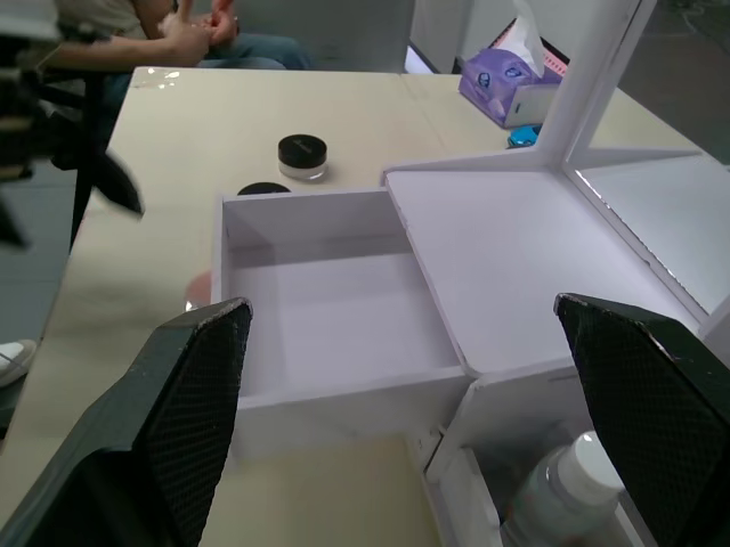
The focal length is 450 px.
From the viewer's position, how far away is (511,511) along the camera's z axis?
8.48 inches

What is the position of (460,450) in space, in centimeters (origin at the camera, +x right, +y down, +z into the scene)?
(4.6, 9.0, 22.1)

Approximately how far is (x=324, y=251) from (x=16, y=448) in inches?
8.58

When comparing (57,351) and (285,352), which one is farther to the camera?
(57,351)

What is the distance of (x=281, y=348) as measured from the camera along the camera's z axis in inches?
9.31

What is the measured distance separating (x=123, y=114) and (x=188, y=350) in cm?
58.6

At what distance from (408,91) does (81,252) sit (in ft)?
1.614

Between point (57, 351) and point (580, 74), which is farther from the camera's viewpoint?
point (57, 351)

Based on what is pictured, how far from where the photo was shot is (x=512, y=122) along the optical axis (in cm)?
62.5

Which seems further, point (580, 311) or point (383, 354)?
point (383, 354)

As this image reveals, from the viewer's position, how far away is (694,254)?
24.7cm

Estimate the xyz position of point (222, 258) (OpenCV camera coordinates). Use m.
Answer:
(-0.077, -0.006, 0.240)

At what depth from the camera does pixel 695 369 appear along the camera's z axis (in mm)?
65

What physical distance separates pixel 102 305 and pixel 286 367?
0.652ft

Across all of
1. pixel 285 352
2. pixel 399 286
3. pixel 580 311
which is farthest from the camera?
pixel 399 286

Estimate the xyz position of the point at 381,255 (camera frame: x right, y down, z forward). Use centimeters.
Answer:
(0.9, -0.8, 29.3)

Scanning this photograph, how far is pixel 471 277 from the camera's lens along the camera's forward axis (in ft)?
0.745

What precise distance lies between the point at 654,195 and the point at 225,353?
0.308 metres

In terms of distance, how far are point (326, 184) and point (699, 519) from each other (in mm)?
448

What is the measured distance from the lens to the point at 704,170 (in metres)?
0.321

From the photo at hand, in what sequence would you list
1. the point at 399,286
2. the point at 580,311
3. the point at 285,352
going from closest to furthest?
the point at 580,311, the point at 285,352, the point at 399,286

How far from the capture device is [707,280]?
0.231 m

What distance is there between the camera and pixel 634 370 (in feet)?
0.246
